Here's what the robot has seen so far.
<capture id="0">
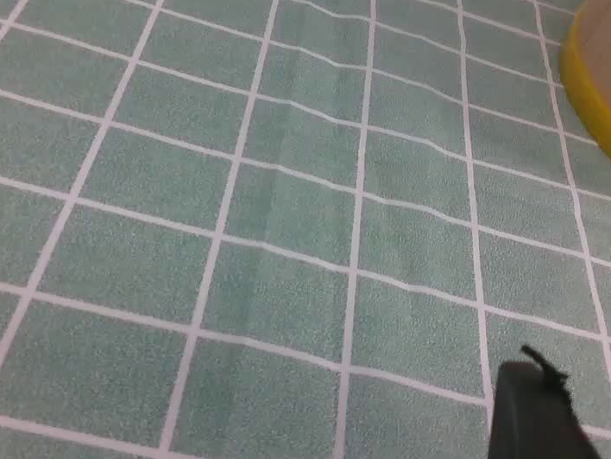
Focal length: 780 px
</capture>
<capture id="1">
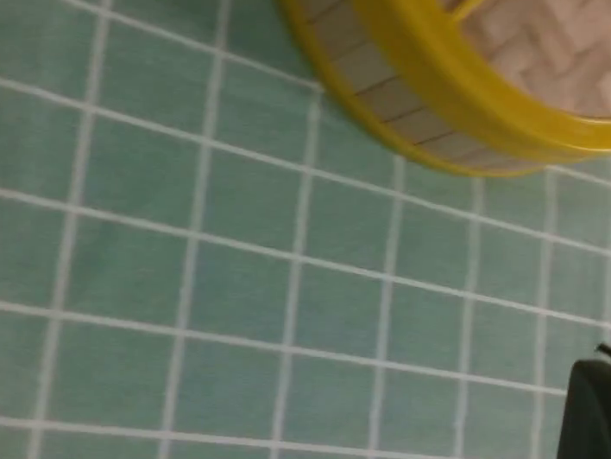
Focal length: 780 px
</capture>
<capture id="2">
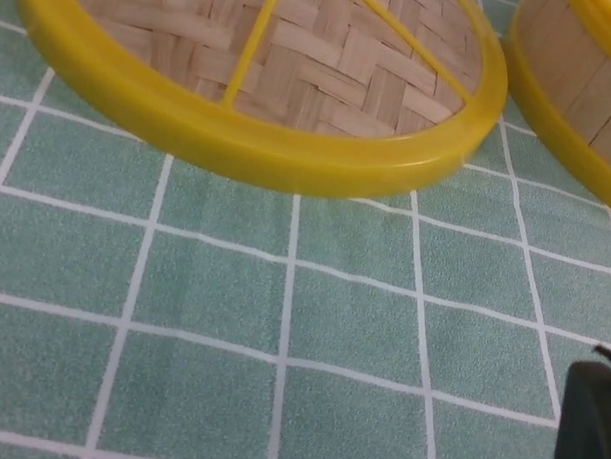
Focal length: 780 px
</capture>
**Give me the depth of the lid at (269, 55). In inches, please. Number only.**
11.3

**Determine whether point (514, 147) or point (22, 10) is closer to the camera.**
point (22, 10)

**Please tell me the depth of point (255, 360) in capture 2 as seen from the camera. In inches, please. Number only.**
9.0

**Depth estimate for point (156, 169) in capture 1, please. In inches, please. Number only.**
12.5

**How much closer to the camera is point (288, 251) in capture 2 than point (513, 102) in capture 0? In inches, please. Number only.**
4.0

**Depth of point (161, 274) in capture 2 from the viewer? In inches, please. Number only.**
9.3

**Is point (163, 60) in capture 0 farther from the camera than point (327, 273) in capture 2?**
yes

